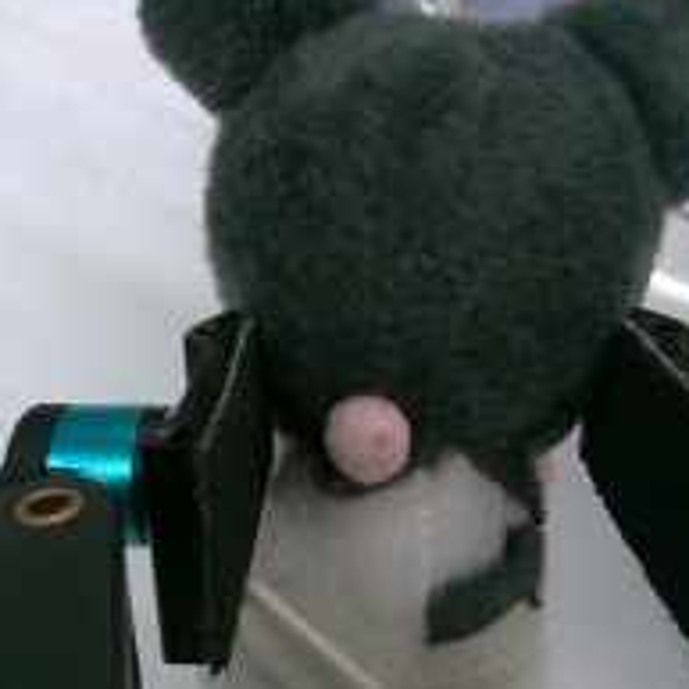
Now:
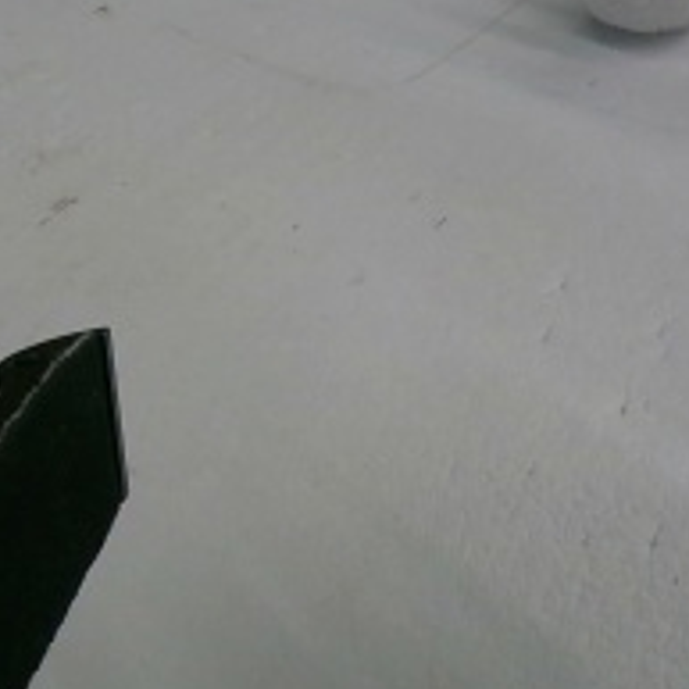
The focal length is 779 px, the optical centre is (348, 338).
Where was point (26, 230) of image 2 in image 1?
out of view
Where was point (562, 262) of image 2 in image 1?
out of view
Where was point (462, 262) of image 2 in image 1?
out of view
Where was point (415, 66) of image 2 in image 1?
hidden
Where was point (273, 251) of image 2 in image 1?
out of view
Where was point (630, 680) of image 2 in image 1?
out of view
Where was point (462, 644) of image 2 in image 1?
out of view
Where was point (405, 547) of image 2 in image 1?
out of view
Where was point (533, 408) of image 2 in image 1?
out of view
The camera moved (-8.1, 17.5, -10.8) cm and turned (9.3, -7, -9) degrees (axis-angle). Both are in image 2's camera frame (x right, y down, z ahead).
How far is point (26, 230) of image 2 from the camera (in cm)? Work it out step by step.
In image 1: out of view, so can't triangulate
Depth ≈ 24.8 cm
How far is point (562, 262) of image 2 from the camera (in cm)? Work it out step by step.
In image 1: out of view, so can't triangulate
Depth ≈ 21.1 cm
